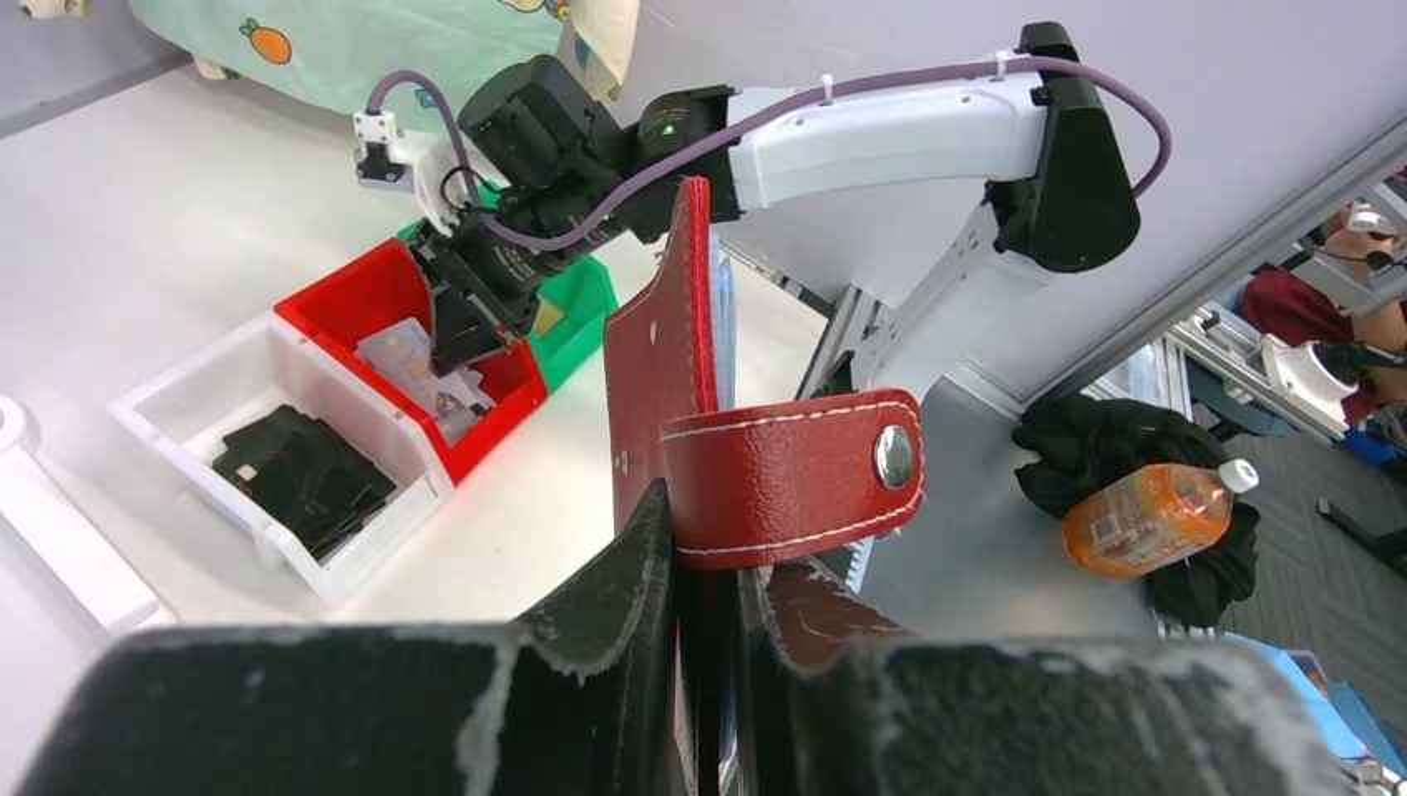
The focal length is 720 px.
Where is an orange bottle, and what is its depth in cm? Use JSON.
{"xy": [1155, 518], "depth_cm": 74.4}
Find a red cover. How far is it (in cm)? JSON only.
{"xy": [778, 496], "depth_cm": 9.7}
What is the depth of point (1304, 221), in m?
0.687
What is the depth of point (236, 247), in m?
0.618
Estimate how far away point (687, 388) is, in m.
0.125
